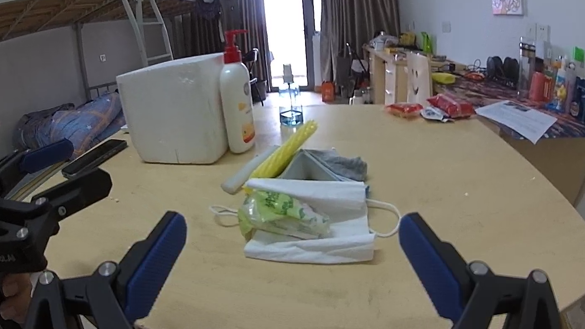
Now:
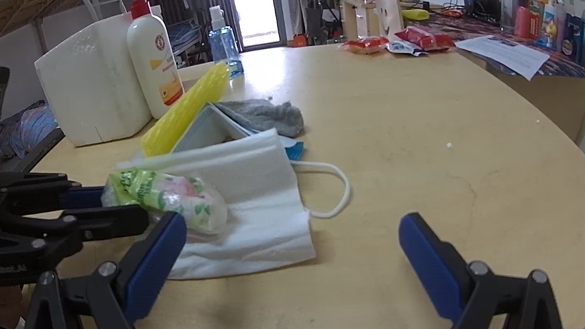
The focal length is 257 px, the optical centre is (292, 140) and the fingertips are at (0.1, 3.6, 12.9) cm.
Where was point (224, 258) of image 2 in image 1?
[315, 250]
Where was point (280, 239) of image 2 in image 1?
[354, 244]
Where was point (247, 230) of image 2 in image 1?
[334, 237]
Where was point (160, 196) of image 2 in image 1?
[300, 210]
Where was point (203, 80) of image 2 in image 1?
[300, 131]
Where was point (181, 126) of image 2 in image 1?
[284, 164]
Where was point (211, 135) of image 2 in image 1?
[299, 173]
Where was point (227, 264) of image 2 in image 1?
[317, 255]
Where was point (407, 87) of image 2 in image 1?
[437, 150]
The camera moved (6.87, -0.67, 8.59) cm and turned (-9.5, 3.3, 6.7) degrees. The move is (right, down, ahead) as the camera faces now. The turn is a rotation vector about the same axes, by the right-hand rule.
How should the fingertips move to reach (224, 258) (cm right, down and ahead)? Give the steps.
Match in image 1: (315, 250)
Lens distortion: too large to triangulate
Estimated depth ≈ 13.2 cm
Right of the camera ≈ -3.9 cm
Down from the camera ≈ 6.7 cm
Offset = (right, down, depth) - fingertips = (-3.9, 6.7, 13.2) - (0.1, 3.6, 12.9) = (-4.0, 3.1, 0.3) cm
Between the fingers? no
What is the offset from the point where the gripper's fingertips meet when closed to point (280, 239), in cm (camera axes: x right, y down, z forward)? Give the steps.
Match in image 1: (354, 244)
Lens distortion: too large to triangulate
Estimated depth ≈ 13.0 cm
Right of the camera ≈ -0.6 cm
Down from the camera ≈ 5.3 cm
Offset = (right, down, depth) - fingertips = (-0.6, 5.3, 13.0) - (0.1, 3.6, 12.9) = (-0.7, 1.7, 0.1) cm
Between the fingers? maybe
